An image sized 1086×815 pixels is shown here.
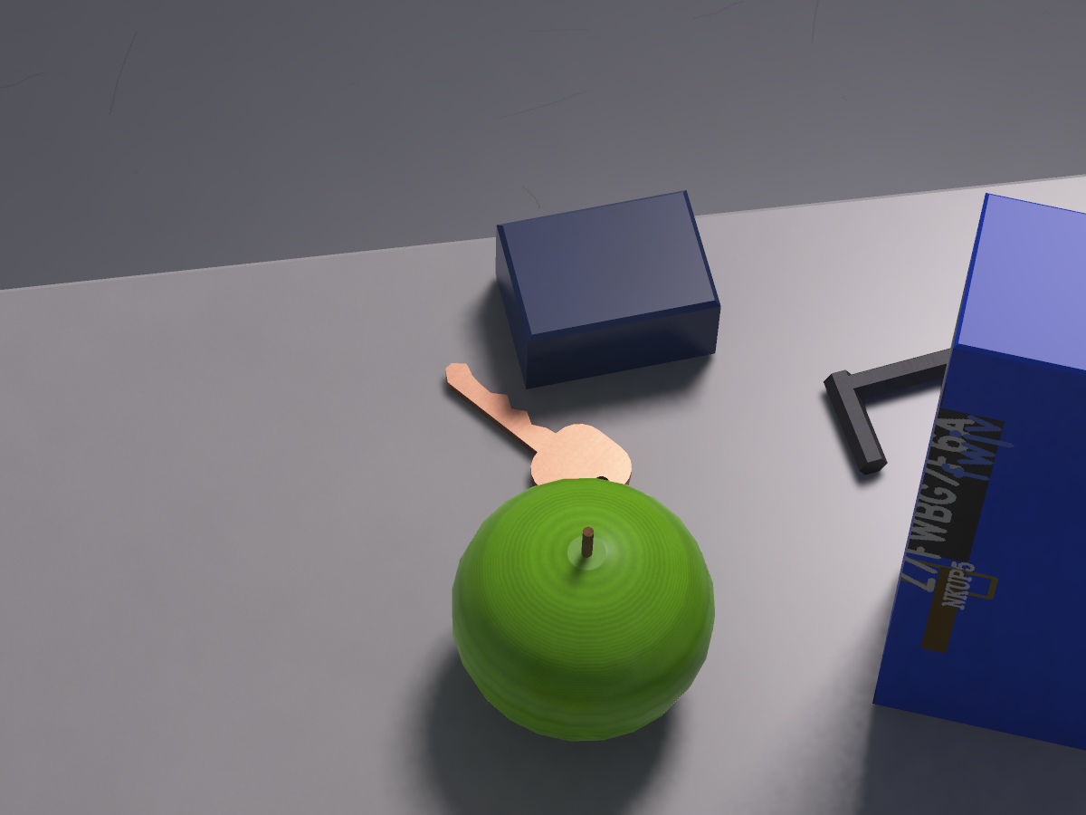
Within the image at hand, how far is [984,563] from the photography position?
834 mm

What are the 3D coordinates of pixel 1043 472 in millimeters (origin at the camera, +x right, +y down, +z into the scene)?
(104, 13, 795)

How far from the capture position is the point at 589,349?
3.068ft

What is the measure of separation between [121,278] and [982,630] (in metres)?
0.24

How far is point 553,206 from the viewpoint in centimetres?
178.8

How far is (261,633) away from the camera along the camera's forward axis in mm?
912

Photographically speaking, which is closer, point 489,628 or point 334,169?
point 489,628

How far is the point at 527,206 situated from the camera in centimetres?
178.8

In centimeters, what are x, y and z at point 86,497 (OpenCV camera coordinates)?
(-11.1, 2.2, 92.9)

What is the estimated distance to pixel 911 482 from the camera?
93.6 centimetres

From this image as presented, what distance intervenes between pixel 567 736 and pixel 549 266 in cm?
12.5

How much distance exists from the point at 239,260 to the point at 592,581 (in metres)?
0.93

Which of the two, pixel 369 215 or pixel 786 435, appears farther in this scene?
pixel 369 215

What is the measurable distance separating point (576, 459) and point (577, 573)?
78 mm

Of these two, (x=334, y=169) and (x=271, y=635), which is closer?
(x=271, y=635)

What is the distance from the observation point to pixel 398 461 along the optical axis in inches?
36.84

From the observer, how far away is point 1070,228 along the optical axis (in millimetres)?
775
